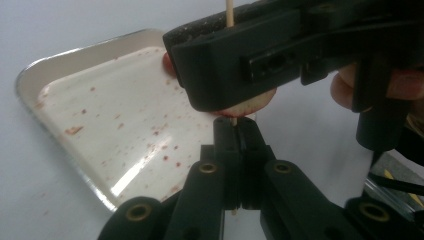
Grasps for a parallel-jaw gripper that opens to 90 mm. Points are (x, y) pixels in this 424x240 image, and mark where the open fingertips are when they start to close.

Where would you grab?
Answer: [[70, 40], [91, 86]]

